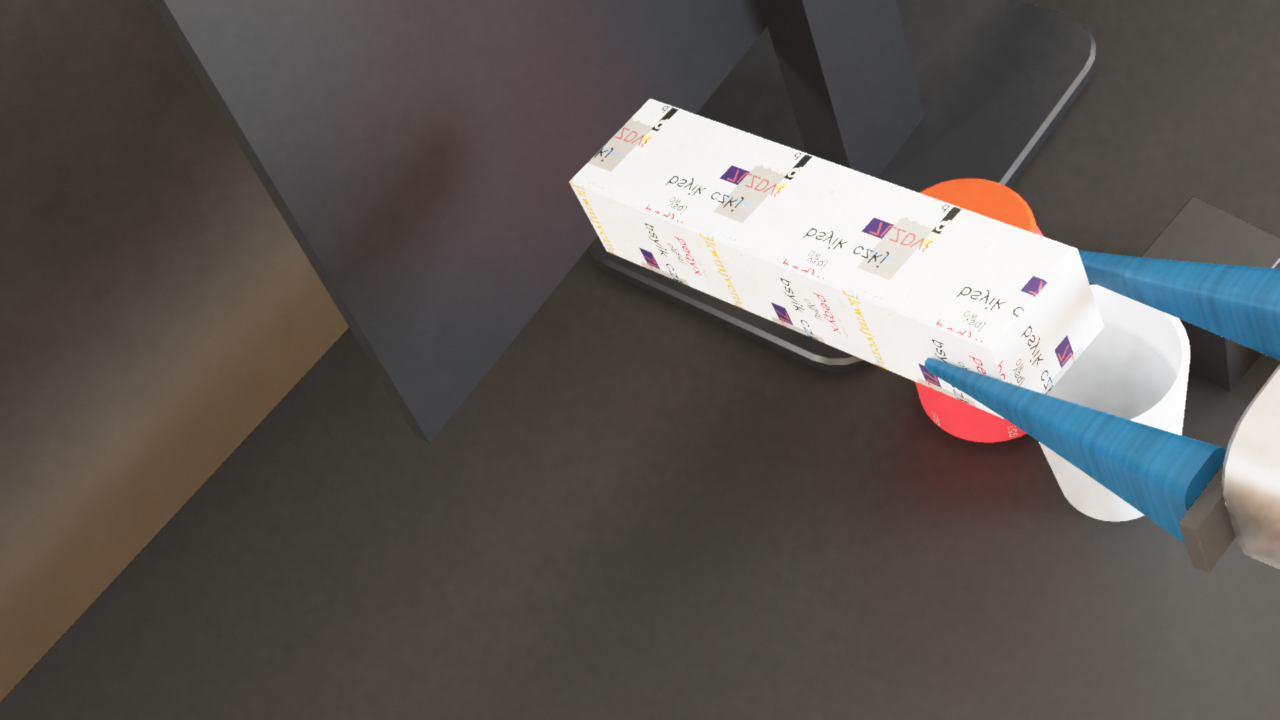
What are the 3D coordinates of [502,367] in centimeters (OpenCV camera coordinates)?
(-6.4, 0.3, 111.0)

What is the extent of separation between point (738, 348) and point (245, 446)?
0.780 feet

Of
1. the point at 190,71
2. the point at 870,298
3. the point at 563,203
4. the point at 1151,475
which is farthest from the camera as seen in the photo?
the point at 190,71

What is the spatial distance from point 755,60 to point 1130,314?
28.5 centimetres

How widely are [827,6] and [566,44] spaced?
0.473 feet

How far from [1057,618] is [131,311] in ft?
1.482

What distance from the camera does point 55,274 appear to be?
1.070 metres

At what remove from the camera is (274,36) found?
78.7 cm

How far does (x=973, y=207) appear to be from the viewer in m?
0.956

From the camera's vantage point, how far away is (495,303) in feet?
3.105

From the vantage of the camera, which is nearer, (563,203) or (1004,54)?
(563,203)

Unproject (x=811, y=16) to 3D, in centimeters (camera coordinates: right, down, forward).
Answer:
(7.2, -14.4, 100.2)

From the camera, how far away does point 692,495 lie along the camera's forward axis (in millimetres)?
1044

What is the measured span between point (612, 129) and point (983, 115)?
0.225 m

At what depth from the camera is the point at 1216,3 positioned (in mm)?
1126

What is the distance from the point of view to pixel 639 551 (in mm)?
1035

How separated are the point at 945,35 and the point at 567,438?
0.270 meters

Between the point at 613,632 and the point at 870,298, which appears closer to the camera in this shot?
the point at 870,298

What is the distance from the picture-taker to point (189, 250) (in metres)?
1.128

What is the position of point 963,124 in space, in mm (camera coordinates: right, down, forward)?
(150, -109, 1110)

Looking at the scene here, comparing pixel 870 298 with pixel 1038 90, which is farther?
pixel 1038 90

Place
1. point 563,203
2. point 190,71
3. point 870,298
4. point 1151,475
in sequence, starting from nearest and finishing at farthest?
point 1151,475 → point 870,298 → point 563,203 → point 190,71

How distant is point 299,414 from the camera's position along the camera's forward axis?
44.29 inches
